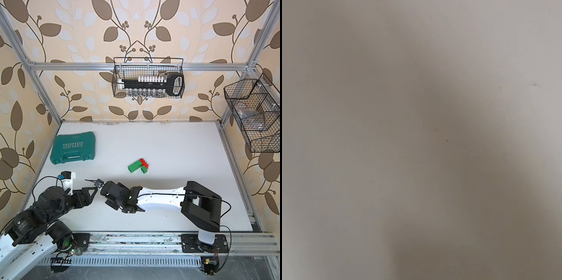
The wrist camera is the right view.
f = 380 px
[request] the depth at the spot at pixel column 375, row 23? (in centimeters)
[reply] 21.1
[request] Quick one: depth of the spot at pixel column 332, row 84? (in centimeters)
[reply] 19.2
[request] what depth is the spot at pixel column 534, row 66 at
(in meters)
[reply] 0.235
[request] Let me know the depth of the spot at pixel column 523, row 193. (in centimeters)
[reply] 20.5
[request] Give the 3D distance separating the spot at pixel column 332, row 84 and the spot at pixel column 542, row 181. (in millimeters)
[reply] 122
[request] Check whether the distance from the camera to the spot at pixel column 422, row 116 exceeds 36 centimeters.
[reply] no
